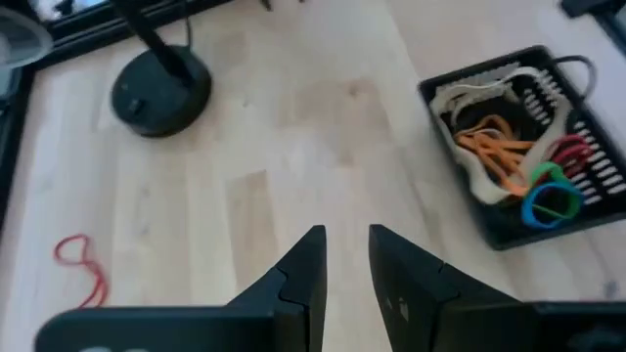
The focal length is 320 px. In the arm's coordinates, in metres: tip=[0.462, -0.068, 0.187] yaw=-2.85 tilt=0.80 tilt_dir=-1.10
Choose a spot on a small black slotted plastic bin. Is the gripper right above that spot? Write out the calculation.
Small black slotted plastic bin: pixel (601, 182)
Going straight down, the gripper lands at: (368, 290)
Error right in the picture ≈ 0.184 m
Error up in the picture ≈ 0.070 m
Picture right, in the arm's axes = (cos(yaw), sin(yaw)) = (cos(-2.85), sin(-2.85)) = (-0.958, -0.287)
Picture up, in the arm's axes = (-sin(yaw), cos(yaw)) = (0.287, -0.958)
Move = error right × picture right + error up × picture up = 0.184 × (-0.958, -0.287) + 0.070 × (0.287, -0.958) = (-0.156, -0.120) m
New position = tip + move = (0.462, -0.068) + (-0.156, -0.120) = (0.306, -0.188) m
Length of the move = √((-0.156)² + (-0.120)²) = 0.197 m
Lined up (within 0.02 m)? 0.197 ≥ 0.02, so no
